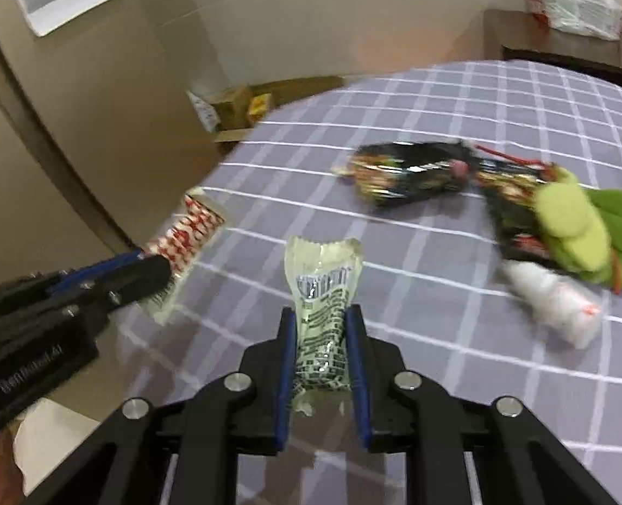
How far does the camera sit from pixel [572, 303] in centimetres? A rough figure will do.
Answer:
11 centimetres
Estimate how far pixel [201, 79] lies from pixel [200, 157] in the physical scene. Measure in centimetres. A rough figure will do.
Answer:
53 centimetres
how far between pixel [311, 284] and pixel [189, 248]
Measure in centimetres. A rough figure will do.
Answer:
7 centimetres
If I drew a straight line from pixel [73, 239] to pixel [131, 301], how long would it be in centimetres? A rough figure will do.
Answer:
65 centimetres
